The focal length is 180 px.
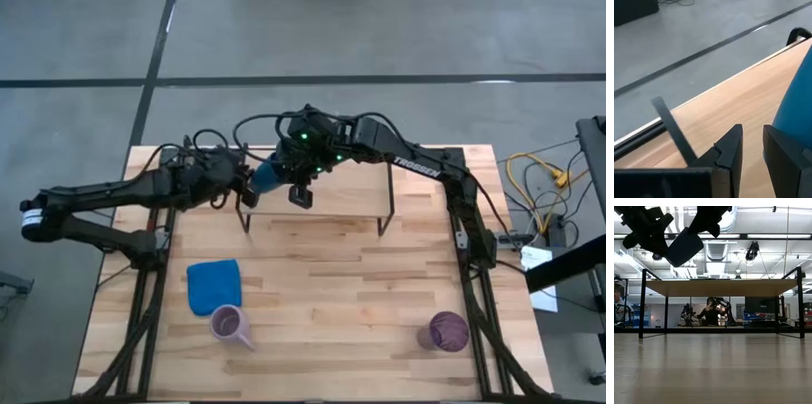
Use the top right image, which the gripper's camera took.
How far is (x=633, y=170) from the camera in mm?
38

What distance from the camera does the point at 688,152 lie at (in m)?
0.17

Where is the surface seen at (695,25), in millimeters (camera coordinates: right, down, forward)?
(-202, -857, 2128)

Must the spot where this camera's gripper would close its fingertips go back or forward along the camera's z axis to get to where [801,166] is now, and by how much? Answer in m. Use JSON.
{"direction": "back", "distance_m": 0.052}

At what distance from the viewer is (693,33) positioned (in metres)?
2.02

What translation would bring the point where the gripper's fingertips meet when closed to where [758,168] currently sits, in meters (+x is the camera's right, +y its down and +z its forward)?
(0.022, 0.052, 0.073)

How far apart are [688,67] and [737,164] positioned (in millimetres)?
1667

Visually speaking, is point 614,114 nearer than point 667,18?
Yes

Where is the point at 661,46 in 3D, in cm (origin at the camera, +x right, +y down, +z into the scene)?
(-52.6, -54.1, 192.0)

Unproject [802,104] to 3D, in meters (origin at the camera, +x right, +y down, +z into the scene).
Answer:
(0.045, 0.003, 0.083)

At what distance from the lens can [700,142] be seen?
204 mm

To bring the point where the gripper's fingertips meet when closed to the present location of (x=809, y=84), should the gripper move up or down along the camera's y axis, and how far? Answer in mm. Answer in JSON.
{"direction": "up", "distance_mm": 27}

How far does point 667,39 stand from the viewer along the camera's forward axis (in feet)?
6.53

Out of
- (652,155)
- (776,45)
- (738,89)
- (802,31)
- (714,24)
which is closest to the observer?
(738,89)

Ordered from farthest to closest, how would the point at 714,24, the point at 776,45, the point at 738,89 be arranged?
the point at 714,24 → the point at 776,45 → the point at 738,89

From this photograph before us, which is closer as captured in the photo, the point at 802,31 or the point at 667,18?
the point at 802,31

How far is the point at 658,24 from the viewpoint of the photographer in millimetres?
2176

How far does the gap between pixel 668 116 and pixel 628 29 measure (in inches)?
89.87

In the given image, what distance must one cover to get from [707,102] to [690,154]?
8.8 cm

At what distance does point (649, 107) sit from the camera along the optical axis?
4.733ft

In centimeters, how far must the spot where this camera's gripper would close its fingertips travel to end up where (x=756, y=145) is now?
9.7

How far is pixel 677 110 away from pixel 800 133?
17.4 centimetres

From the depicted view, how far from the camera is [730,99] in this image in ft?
0.78

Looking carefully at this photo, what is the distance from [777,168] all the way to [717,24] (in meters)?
2.24

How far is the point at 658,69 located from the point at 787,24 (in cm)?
154.0

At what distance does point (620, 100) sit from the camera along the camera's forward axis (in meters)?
1.51

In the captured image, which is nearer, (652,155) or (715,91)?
(715,91)
